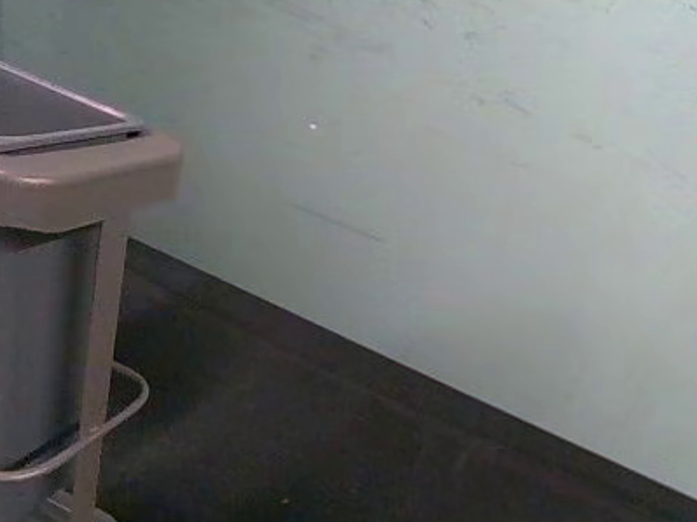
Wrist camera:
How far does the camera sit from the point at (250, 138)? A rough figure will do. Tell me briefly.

I'd say 77 cm.

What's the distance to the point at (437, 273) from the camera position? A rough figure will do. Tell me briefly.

It's roughly 72 cm from the lens.

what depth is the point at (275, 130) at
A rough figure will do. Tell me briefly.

Somewhere near 75 cm.

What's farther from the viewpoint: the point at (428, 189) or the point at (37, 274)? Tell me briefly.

The point at (428, 189).

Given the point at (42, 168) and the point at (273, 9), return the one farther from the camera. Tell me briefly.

It's the point at (273, 9).

